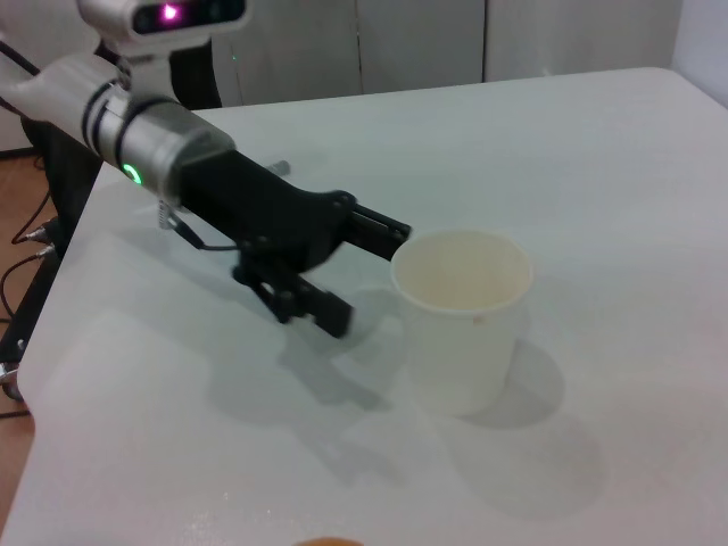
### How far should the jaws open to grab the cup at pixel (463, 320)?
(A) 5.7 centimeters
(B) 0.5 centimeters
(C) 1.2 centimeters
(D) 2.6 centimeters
A

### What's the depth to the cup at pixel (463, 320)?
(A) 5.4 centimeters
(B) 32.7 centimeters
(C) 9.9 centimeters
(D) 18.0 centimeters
B

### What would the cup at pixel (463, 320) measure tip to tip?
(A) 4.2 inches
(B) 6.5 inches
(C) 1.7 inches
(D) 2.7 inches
A

